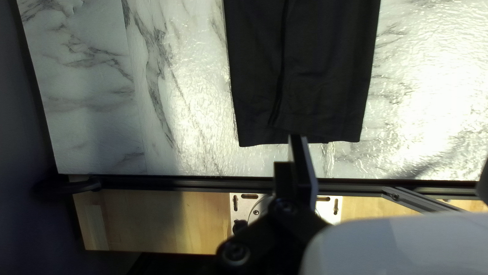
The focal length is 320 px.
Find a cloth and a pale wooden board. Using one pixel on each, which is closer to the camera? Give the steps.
Cloth: at (302, 26), depth ~ 43.3 cm
Pale wooden board: at (165, 221), depth ~ 57.4 cm
Comparison: 43.3 < 57.4
Closer: cloth
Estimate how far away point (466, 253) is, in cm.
7.3
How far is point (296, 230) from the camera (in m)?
0.099
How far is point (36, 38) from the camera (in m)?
0.473
